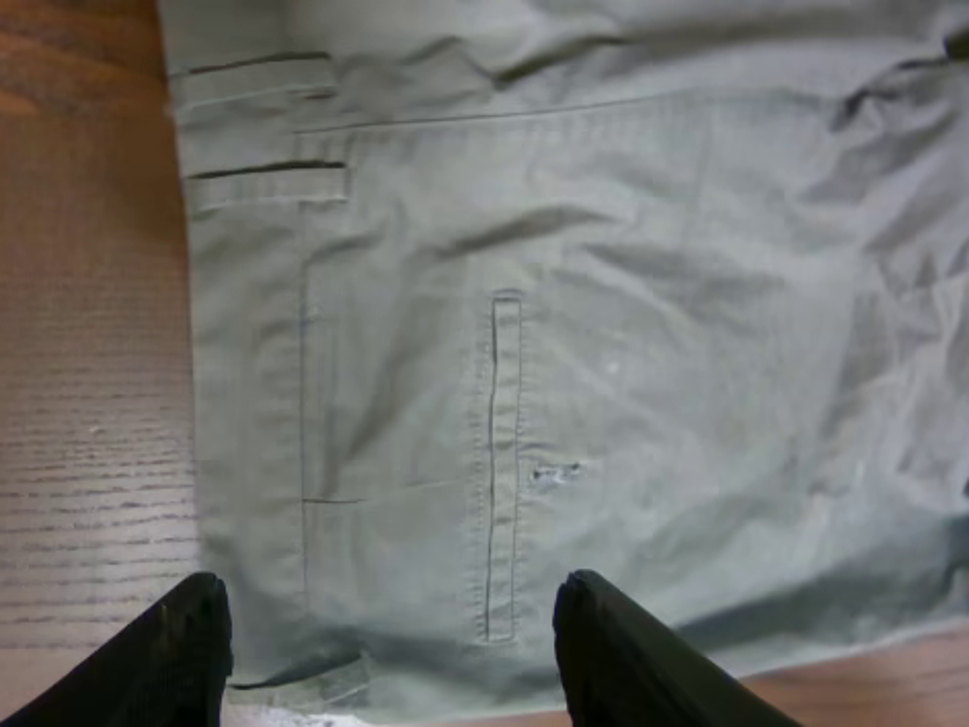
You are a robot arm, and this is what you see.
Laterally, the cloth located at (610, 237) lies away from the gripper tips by 8 cm to the right.
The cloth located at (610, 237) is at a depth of 25 cm.
